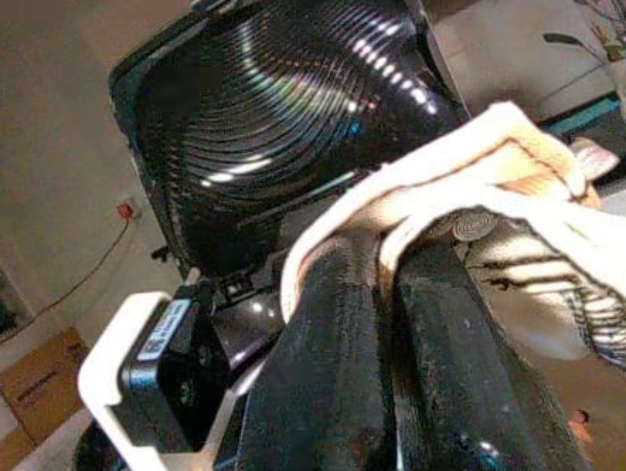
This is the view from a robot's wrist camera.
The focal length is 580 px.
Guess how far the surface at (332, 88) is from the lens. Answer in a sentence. Measured from the camera, the surface at (332, 88) is 0.765m away.
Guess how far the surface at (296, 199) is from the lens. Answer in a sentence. Measured from the camera, the surface at (296, 199) is 0.818m away.
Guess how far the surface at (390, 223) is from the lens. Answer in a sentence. Measured from the camera, the surface at (390, 223) is 0.089m away.
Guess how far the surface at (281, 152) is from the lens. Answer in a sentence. Measured from the camera, the surface at (281, 152) is 0.801m away.
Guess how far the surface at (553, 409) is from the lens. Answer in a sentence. Measured from the camera, the surface at (553, 409) is 0.063m away.
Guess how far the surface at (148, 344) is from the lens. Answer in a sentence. Measured from the camera, the surface at (148, 344) is 0.175m away.
